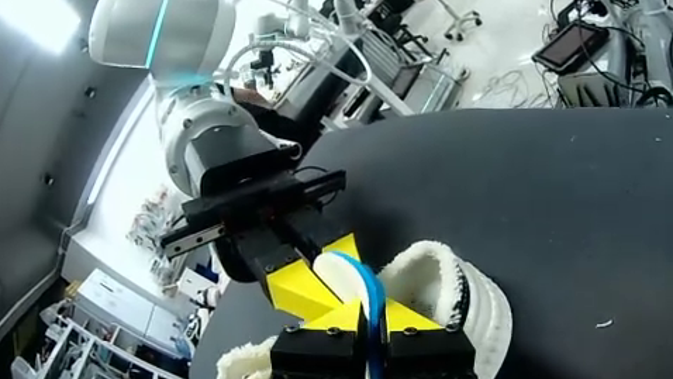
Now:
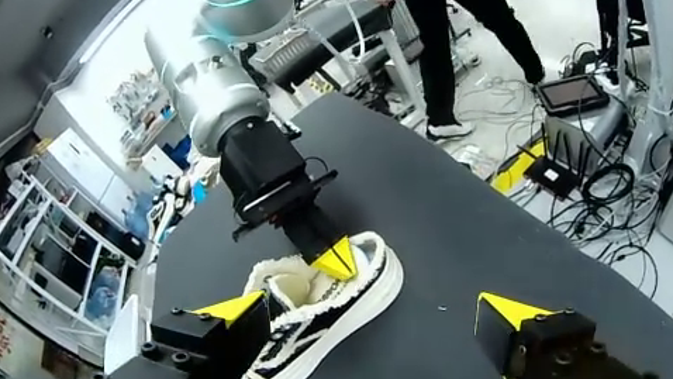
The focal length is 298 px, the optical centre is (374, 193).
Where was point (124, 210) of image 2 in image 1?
[173, 337]
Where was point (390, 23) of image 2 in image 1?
[367, 65]
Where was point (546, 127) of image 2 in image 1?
[564, 91]
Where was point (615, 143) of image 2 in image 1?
[634, 73]
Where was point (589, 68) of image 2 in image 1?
[572, 15]
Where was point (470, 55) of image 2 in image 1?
[457, 70]
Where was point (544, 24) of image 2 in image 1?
[509, 12]
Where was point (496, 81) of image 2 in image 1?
[492, 82]
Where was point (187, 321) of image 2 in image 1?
on the gripper
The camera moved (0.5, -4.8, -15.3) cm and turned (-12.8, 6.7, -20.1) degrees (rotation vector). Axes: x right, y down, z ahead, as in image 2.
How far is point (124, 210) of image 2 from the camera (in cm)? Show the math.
Match in image 1: (173, 337)
Lens distortion: too large to triangulate
Depth ≈ 289.1 cm
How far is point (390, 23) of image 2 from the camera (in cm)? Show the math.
Match in image 1: (367, 65)
Lens distortion: too large to triangulate
Depth ≈ 129.7 cm
